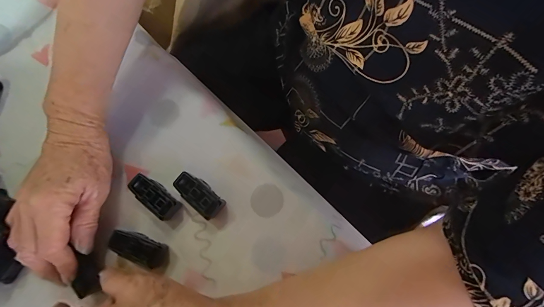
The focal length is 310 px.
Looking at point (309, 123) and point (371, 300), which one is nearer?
point (371, 300)

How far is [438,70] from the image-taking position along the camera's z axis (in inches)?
8.00

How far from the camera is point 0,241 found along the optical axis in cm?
27.9

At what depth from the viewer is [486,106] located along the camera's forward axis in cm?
18.7

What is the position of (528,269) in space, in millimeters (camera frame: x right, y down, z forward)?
(146, 66, 174)

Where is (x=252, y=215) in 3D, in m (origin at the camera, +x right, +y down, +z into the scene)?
(-0.019, 0.061, 0.302)

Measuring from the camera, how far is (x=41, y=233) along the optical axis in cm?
25.0

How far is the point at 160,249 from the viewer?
287 mm

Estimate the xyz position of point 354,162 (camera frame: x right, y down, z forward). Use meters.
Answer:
(0.100, 0.011, 0.374)

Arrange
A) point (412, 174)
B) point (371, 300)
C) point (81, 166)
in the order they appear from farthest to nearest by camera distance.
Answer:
point (412, 174) > point (81, 166) > point (371, 300)

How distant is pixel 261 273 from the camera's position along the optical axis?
0.932 ft

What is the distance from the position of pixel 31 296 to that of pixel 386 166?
389 millimetres

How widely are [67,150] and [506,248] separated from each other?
1.102 feet

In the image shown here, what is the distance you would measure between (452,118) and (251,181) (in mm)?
183

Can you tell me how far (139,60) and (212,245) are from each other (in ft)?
0.726

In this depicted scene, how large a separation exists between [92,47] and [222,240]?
0.689 feet

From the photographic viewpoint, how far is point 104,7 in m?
0.262

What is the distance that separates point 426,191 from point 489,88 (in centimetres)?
20.9

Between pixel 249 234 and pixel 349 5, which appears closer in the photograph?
pixel 349 5

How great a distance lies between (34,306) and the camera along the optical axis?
0.297 m

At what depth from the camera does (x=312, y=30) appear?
1.006 ft

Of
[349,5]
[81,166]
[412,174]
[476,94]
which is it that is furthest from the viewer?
[412,174]

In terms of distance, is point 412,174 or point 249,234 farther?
point 412,174
